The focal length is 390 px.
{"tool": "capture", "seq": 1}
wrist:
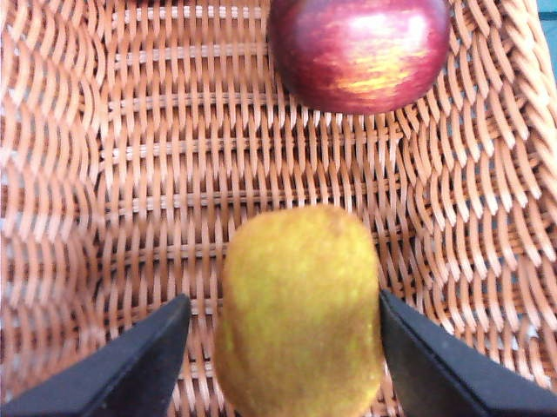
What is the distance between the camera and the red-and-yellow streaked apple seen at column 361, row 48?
Maybe 0.130 metres.

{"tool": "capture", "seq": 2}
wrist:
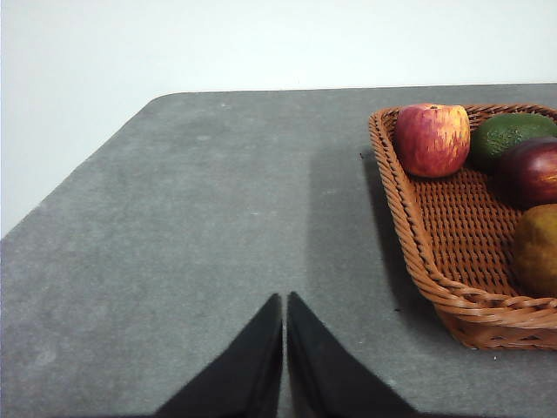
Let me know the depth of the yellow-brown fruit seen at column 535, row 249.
I'd say 0.248 metres.

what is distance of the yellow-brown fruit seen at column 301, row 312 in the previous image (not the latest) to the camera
The depth is 0.109 metres.

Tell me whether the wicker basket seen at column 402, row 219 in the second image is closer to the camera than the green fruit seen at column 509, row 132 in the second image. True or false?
true

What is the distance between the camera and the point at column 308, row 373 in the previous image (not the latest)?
The depth is 0.109 metres.

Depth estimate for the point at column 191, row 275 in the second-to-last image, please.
About 0.157 metres from the camera.

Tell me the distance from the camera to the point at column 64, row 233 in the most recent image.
It's roughly 0.359 metres from the lens.

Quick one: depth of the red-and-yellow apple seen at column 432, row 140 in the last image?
About 0.358 metres.

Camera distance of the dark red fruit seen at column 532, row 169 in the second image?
I'd say 0.316 metres.

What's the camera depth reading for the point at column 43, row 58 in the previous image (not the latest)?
Roughly 0.139 metres.

